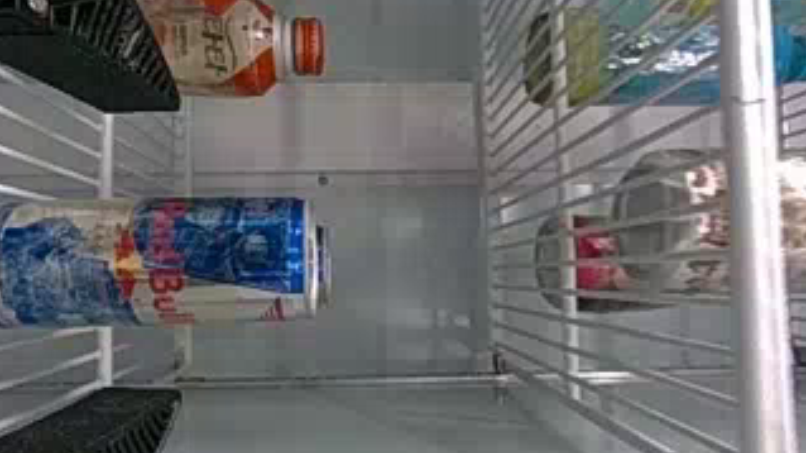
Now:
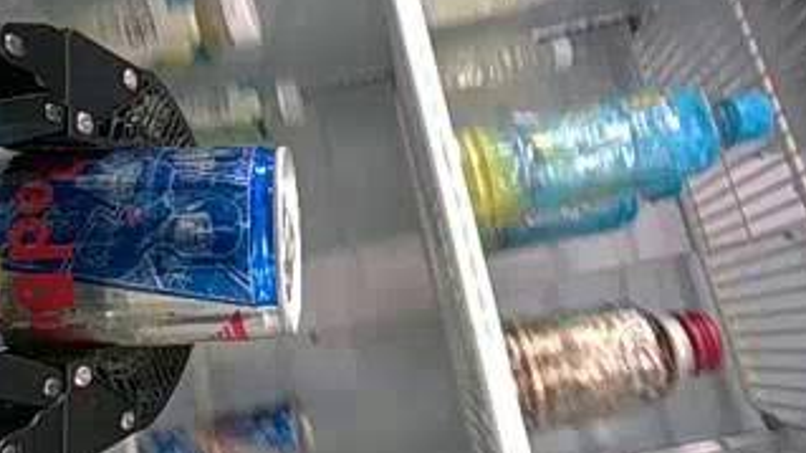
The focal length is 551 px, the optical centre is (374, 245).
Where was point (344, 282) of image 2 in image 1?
[374, 120]
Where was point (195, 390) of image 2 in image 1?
hidden
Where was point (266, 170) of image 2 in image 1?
moved
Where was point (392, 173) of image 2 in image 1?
[454, 3]
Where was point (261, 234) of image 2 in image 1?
moved
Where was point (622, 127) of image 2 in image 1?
out of view
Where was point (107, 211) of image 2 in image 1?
moved
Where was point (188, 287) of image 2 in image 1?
moved
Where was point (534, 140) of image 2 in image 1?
out of view
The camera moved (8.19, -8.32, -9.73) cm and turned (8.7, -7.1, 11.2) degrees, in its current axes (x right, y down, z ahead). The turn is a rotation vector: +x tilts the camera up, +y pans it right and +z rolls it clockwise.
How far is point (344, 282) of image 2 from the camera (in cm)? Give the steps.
Same point in image 1: (374, 120)
Lens distortion: small
Corrected for the turn = (374, 120) rotated by (-8.7, 7.1, -11.2) degrees = (426, 201)
Parallax in x = 426 - 344 = 82 px
Pixels from centre = 426 - 374 = 52 px
Depth = (focal length * move right - pixels from centre * move ahead) / parallax = (551 * 8.19 - 52 * (-9.73)) / 82 = (4512.69 - (-505.96)) / 82 = 5018.65 / 82 = 61.2 cm
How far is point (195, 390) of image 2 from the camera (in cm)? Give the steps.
Same point in image 1: hidden, so can't triangulate
Depth by eye ≈ 60.0 cm
